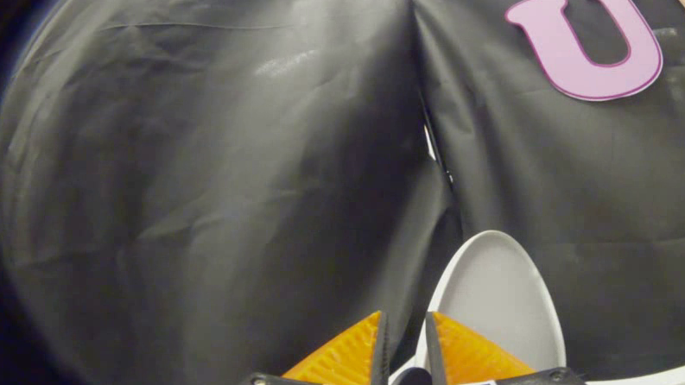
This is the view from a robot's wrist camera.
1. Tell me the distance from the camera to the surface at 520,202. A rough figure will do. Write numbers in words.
forty-nine centimetres
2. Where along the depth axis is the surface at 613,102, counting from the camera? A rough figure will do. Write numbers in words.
thirty-one centimetres
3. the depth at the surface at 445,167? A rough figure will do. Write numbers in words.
fifty-two centimetres
